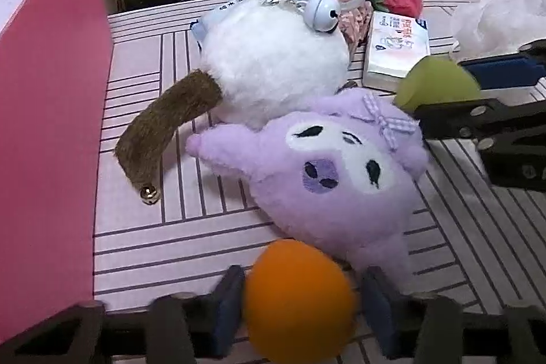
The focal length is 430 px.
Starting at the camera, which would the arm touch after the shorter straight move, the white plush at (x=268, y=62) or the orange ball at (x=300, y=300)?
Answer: The orange ball
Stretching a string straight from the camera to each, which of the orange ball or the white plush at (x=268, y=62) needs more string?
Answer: The white plush
